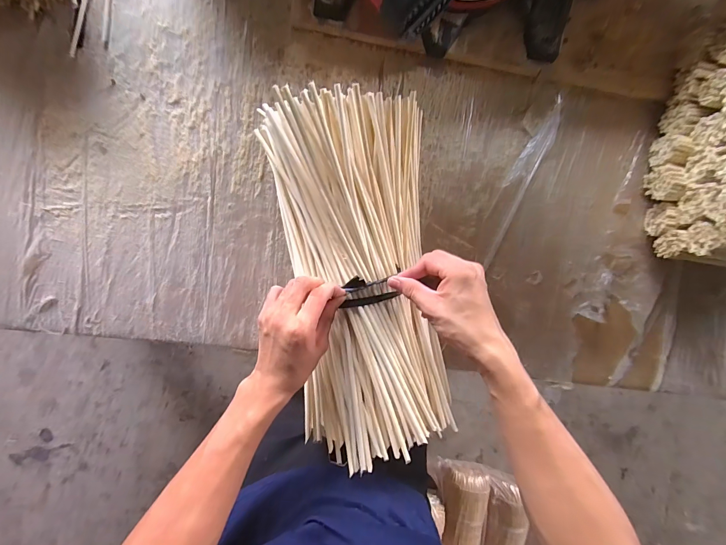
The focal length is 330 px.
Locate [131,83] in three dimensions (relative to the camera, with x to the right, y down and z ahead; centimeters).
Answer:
(-39.9, -32.5, 56.5)

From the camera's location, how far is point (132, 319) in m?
0.587

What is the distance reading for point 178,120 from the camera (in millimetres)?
575

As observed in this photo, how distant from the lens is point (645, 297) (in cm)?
64.4

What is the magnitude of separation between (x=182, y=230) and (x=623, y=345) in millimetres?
876

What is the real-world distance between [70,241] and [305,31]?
55.1 cm

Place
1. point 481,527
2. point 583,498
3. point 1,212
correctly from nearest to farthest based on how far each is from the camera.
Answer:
1. point 583,498
2. point 1,212
3. point 481,527

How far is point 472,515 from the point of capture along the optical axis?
1.137 m

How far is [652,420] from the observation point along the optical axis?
51.96 inches

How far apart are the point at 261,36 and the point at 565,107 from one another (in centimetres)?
57.4

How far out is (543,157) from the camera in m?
0.628

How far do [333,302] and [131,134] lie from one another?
0.484 metres

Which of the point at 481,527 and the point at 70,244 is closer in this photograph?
the point at 70,244

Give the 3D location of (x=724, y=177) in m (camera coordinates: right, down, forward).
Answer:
(0.581, -0.153, 0.527)

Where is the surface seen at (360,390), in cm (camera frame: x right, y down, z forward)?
(-0.3, 16.1, 44.6)

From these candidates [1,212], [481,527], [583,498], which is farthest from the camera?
[481,527]

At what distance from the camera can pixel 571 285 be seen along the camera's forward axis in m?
0.643

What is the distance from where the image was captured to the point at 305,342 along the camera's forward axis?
0.360 meters

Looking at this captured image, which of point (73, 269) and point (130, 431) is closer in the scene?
point (73, 269)

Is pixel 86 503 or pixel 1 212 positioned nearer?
pixel 1 212

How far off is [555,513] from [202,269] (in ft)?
1.959

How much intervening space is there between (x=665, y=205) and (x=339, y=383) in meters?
0.684

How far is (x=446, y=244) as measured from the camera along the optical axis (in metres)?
0.624
